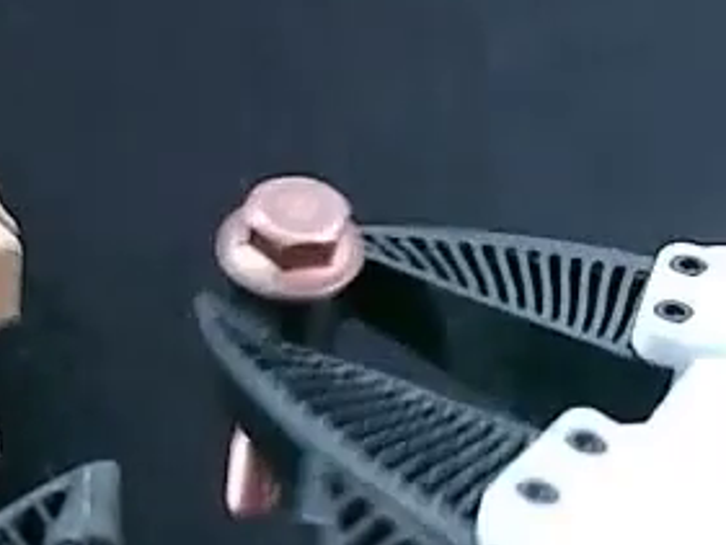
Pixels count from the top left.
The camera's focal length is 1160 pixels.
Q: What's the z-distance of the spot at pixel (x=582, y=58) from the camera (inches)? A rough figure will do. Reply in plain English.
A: The range from the camera to the spot at pixel (x=582, y=58) is 14 inches.
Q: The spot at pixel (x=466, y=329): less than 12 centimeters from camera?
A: no
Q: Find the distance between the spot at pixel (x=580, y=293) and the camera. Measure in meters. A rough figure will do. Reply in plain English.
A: The camera sees the spot at pixel (x=580, y=293) at a depth of 0.18 meters.
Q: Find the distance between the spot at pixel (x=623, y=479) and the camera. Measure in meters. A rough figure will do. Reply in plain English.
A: Along the camera's viewing axis, the spot at pixel (x=623, y=479) is 0.13 meters out.
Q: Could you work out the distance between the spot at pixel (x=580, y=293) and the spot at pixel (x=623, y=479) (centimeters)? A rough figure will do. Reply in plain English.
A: The estimated distance from the spot at pixel (x=623, y=479) to the spot at pixel (x=580, y=293) is 5 centimeters.
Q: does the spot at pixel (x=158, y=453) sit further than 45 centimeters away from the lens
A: no
